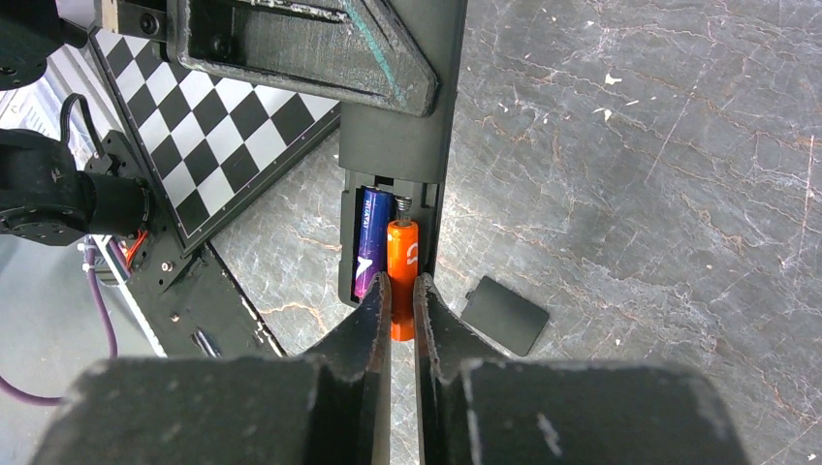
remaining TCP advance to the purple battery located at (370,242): 0.9 centimetres
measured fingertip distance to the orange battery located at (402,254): 1.8 centimetres
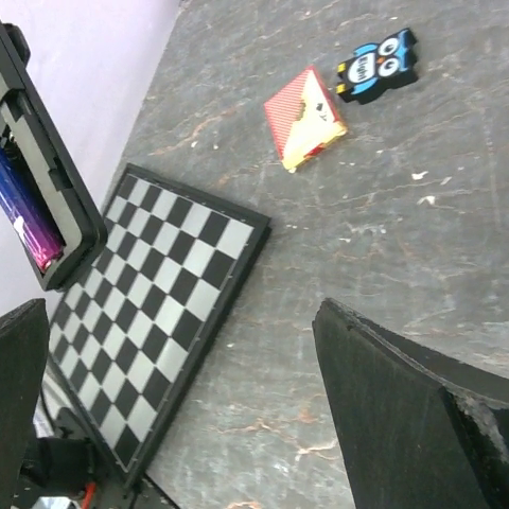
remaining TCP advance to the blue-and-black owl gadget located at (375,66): 31.1 centimetres
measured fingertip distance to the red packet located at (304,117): 35.8 centimetres
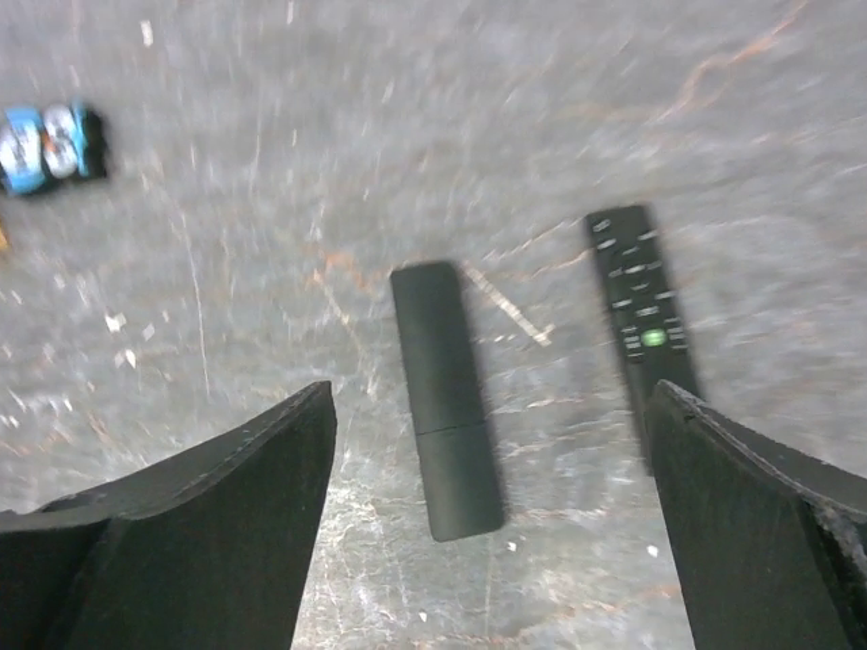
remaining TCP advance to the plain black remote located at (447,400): 8.7 centimetres
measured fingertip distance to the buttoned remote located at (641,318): 18.9 centimetres
